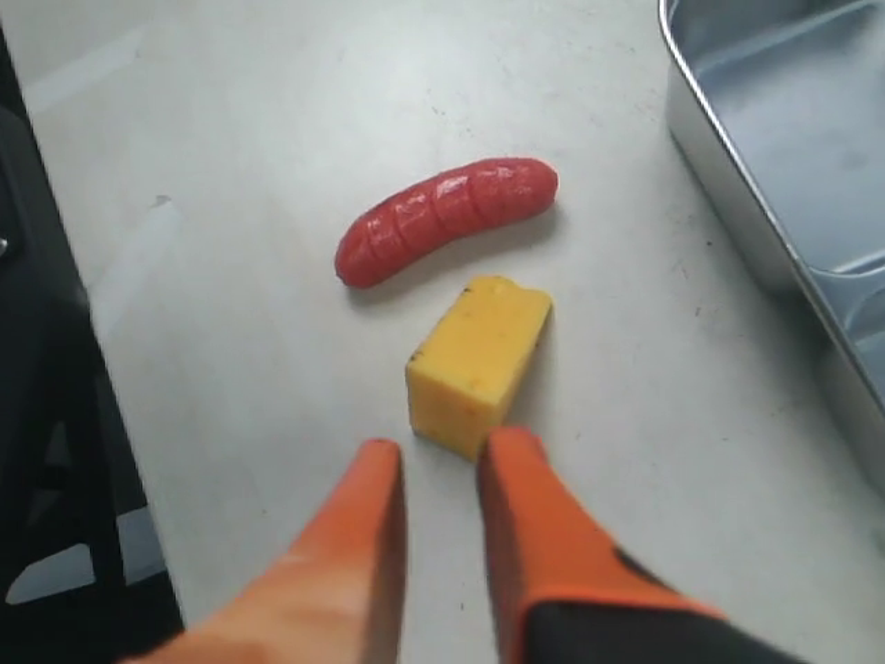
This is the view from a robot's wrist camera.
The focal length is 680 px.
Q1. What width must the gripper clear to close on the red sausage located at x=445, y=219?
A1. Measured across, the red sausage located at x=445, y=219 comes to 2.6 cm.

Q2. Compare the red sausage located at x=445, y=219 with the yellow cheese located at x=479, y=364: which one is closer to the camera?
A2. For the red sausage located at x=445, y=219 versus the yellow cheese located at x=479, y=364, closer to the camera is the yellow cheese.

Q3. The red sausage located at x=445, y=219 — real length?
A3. End to end, the red sausage located at x=445, y=219 spans about 9.6 cm.

